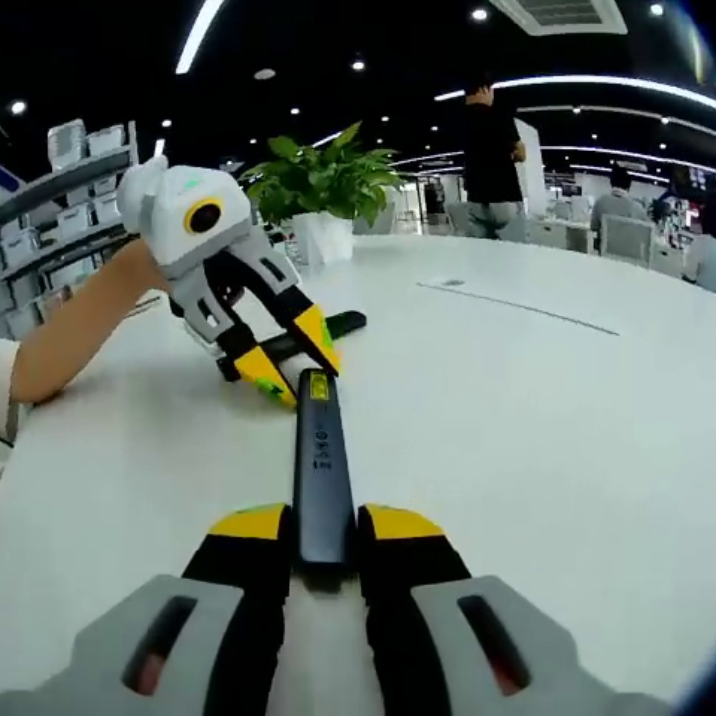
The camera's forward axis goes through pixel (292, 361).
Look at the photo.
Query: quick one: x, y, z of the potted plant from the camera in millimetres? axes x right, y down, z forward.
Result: (26, -374, 582)
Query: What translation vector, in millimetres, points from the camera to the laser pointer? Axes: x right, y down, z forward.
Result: (2, 39, 144)
